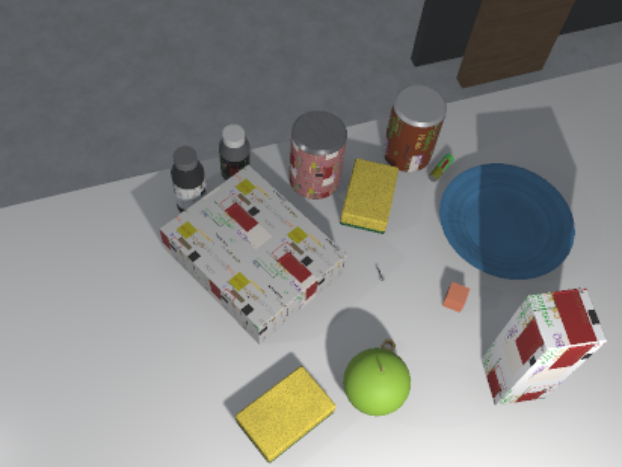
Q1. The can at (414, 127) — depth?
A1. ~98.0 centimeters

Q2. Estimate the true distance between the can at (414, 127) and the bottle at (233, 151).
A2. ~24.7 centimeters

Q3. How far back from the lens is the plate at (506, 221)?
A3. ~103.0 centimeters

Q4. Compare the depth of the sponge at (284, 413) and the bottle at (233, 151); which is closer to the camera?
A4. the sponge

